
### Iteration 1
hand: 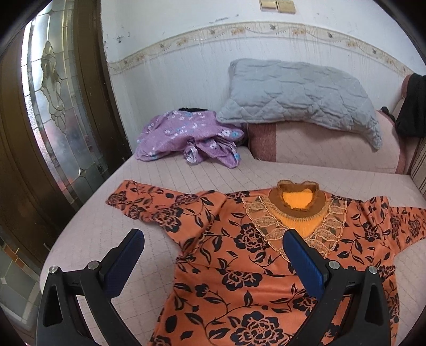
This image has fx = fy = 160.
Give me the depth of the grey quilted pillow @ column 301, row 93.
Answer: 39.5 centimetres
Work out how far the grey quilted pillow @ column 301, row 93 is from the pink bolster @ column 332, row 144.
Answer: 21.5 centimetres

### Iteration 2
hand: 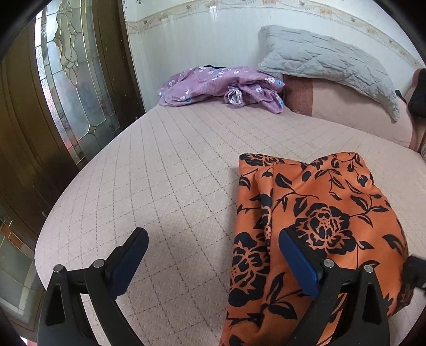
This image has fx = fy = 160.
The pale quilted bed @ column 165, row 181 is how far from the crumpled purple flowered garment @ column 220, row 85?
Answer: 36.8 centimetres
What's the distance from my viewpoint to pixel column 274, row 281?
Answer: 9.2 centimetres
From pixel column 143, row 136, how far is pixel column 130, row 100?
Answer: 64.0 centimetres

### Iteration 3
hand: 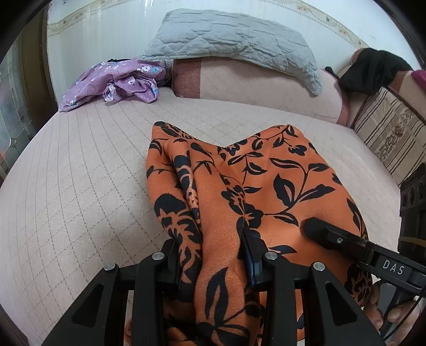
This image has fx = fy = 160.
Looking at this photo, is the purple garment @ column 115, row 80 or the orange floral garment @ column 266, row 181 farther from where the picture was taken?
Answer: the purple garment
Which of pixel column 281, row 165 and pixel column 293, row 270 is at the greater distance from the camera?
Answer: pixel column 281, row 165
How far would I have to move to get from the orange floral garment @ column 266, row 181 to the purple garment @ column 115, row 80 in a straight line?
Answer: 49.4 centimetres
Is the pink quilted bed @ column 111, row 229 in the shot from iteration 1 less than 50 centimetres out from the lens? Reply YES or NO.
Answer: YES
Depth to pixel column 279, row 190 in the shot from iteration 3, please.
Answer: 15.5 centimetres
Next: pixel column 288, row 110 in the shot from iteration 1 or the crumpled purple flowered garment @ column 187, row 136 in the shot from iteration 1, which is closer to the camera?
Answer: pixel column 288, row 110 in the shot from iteration 1
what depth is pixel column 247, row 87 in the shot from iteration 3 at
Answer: 48.0 centimetres
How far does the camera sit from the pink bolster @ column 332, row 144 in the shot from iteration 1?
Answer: 45.1 centimetres
